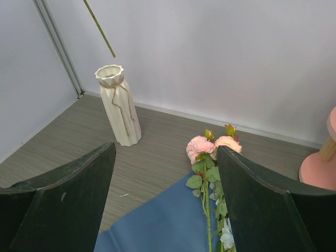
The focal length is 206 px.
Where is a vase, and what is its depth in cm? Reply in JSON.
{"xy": [118, 107], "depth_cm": 53.1}
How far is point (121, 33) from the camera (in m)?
0.64
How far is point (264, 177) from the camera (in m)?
0.09
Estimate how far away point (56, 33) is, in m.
0.74
